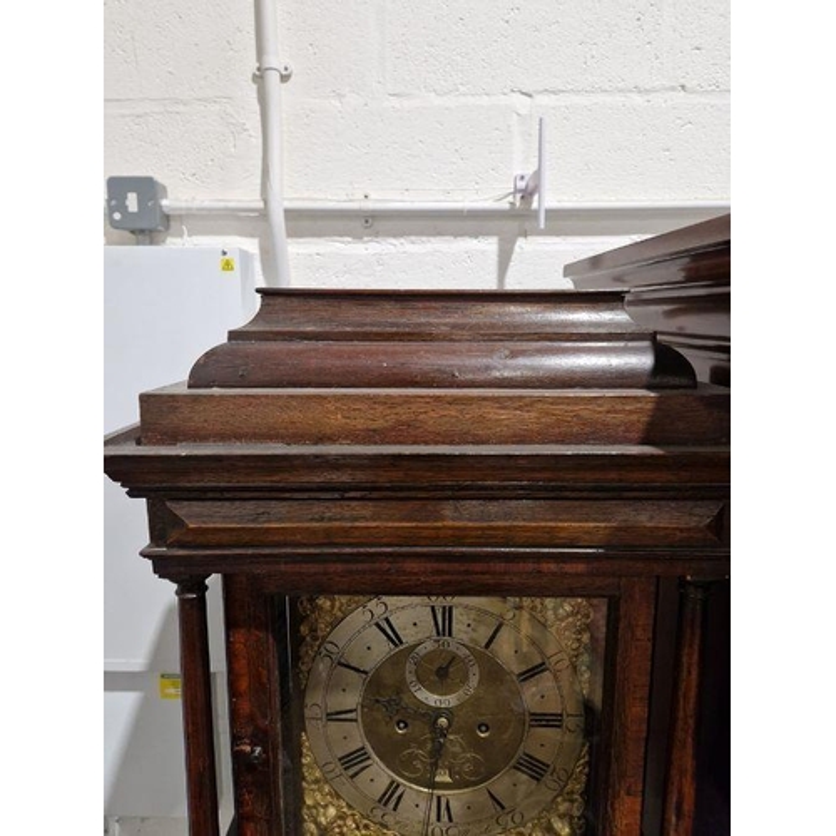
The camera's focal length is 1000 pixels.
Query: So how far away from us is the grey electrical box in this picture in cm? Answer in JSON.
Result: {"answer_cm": 136.5}
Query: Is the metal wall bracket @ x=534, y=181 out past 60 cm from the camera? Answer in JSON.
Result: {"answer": true}
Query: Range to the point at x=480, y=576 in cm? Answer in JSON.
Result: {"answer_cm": 94.3}
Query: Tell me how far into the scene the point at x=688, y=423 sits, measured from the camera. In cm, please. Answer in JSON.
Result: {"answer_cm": 90.5}
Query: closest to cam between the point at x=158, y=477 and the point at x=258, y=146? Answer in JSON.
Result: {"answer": "point at x=158, y=477"}
